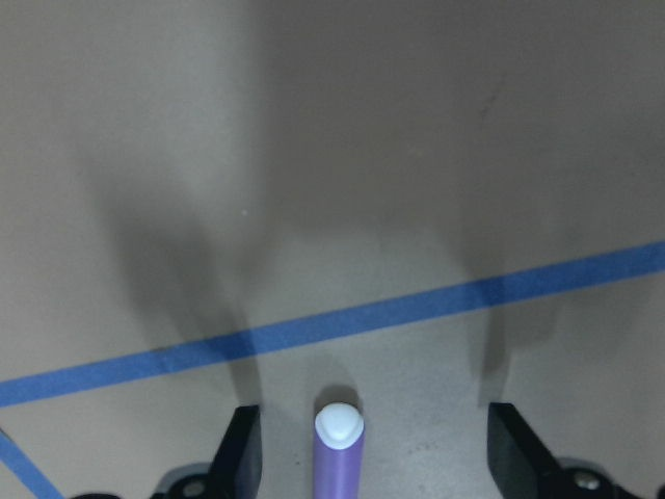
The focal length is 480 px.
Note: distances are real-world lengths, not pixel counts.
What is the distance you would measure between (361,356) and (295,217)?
0.05 metres

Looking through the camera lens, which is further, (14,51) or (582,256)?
(582,256)

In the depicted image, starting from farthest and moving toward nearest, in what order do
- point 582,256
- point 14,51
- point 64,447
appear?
point 64,447 → point 582,256 → point 14,51

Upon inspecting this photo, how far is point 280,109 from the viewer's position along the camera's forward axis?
0.352 ft

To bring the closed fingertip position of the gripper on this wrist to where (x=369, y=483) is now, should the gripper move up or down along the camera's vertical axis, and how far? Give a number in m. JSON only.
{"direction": "down", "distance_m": 0.027}

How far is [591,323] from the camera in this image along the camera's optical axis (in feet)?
0.46

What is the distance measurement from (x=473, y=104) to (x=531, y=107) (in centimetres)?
1.3

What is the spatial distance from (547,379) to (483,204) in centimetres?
6.7

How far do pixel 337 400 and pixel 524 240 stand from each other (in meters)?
0.08

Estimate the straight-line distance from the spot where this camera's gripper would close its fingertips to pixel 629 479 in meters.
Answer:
0.10

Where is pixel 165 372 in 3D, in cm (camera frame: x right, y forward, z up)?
(-5.2, 14.7, -3.7)

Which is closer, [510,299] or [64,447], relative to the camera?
[510,299]

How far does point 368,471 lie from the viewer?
0.17 m

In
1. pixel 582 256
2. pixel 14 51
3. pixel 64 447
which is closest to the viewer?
pixel 14 51

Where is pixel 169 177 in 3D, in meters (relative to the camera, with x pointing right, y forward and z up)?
(-0.040, 0.115, 0.018)

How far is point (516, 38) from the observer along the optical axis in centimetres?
10.0

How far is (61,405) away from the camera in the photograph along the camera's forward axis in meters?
0.15

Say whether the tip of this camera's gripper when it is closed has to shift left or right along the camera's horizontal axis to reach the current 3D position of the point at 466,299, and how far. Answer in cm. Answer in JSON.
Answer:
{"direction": "right", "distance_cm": 2.4}

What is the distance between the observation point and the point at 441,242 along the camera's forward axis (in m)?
0.12

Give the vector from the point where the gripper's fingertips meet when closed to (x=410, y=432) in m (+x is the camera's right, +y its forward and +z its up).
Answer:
(0.013, 0.001, -0.003)

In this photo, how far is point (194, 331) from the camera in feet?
0.46

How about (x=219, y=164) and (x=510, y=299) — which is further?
(x=510, y=299)

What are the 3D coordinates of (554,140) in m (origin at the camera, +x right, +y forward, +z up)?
(0.051, 0.111, 0.026)

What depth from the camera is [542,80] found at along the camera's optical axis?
10.4cm

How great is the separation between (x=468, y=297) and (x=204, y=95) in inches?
3.36

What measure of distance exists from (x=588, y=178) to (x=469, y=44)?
0.04 meters

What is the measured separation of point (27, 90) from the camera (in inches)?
4.12
